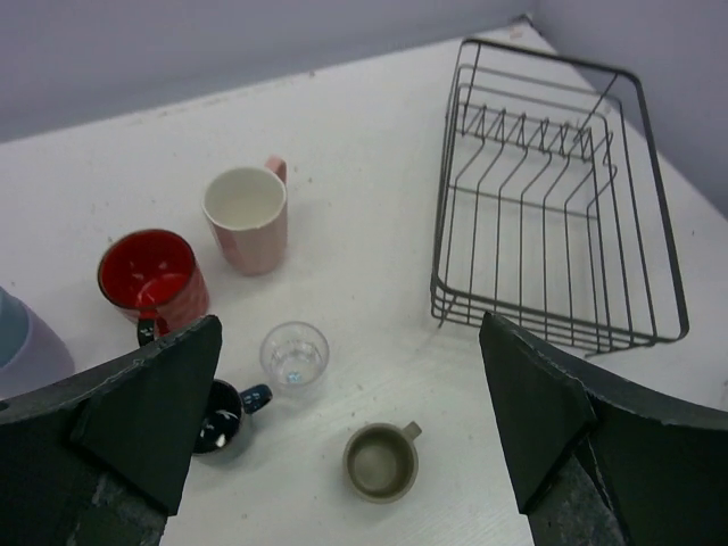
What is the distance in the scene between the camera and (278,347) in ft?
1.56

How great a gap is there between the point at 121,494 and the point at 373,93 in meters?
0.69

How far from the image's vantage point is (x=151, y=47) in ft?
1.96

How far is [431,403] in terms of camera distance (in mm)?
467

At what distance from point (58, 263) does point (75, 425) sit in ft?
1.72

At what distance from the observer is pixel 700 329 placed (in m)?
0.55

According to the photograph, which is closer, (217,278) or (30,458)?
(30,458)

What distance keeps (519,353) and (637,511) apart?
0.166 ft

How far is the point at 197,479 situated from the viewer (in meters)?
0.41

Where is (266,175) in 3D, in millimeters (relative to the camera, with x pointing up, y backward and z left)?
(103, -454, 107)

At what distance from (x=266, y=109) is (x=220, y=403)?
434 mm

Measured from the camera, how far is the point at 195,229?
54.0 cm

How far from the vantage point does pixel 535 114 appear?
0.71m

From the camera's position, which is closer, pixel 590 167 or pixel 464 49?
pixel 590 167

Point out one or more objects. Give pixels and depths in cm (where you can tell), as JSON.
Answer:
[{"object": "clear glass", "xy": [295, 353]}, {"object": "dark blue cup", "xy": [220, 418], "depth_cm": 41.9}]

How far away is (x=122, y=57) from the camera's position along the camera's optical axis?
59.2 centimetres

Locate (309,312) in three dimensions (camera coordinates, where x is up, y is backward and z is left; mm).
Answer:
(-40, -503, 69)

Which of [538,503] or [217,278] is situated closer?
[538,503]
